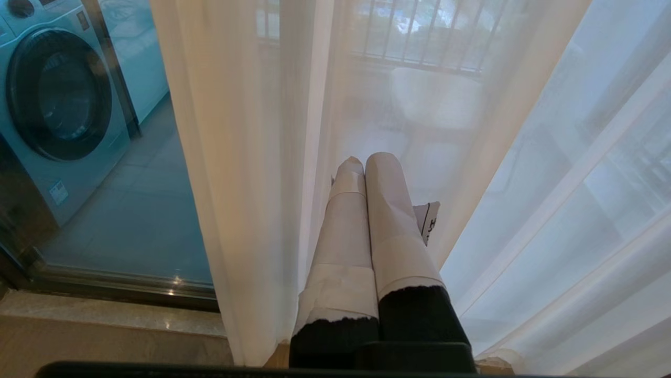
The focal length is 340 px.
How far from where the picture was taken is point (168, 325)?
42.28 inches

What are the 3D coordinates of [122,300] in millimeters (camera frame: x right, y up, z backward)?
(-703, -352, -1103)

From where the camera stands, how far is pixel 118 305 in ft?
3.619

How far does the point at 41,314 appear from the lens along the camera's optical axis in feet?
3.520

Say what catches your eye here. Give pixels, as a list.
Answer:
- thin white see-through sheer curtains [252,157]

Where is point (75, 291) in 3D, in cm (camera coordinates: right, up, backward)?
(-85.6, -32.2, -109.8)

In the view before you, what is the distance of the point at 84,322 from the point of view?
41.97 inches

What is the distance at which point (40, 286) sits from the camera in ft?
3.664

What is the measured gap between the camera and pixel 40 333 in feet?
3.409

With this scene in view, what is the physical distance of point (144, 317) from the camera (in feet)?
3.552

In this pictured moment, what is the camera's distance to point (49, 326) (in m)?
1.053
